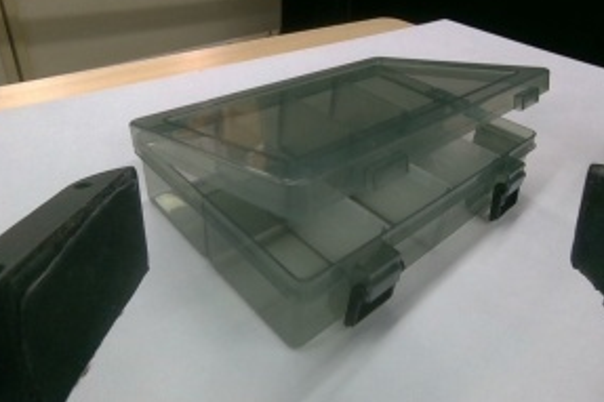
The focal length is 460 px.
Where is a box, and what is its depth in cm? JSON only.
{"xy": [318, 173], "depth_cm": 15.0}
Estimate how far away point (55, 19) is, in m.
1.337
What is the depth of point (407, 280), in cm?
21.8
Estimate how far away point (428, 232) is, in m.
0.220
